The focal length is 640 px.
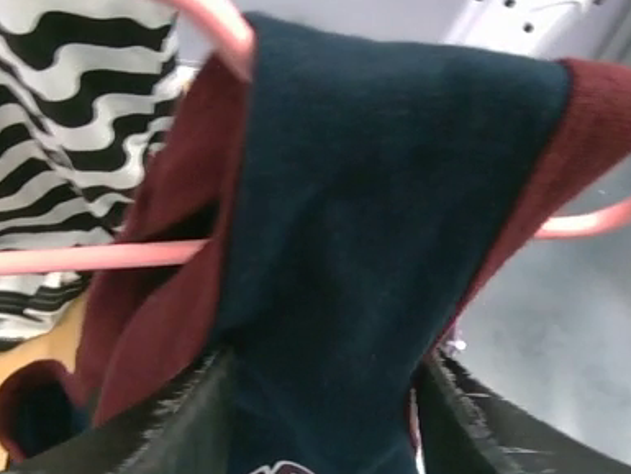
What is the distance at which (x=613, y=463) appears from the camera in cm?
7.7

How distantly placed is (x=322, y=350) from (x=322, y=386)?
0.011 meters

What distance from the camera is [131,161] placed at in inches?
14.50

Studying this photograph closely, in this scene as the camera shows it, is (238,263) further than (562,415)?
No

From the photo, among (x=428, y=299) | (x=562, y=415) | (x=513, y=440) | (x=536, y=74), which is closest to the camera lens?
(x=513, y=440)

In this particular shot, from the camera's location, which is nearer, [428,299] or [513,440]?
[513,440]

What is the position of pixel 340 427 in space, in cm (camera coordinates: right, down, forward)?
(0.6, 4.7, 15.4)

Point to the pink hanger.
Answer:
(46, 256)

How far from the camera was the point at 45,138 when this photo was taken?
379 mm

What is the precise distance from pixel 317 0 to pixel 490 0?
31.7cm

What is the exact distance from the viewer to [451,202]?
0.389 feet

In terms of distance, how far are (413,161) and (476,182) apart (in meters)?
0.012

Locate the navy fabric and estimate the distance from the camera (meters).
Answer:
(358,209), 0.124 meters

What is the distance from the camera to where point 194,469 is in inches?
4.01

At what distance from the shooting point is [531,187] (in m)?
0.113

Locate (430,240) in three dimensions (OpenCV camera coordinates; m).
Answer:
(0.022, 0.001, 0.123)

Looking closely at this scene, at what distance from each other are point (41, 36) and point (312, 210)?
0.214 meters

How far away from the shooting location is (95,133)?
336 millimetres

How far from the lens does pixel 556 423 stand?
507mm
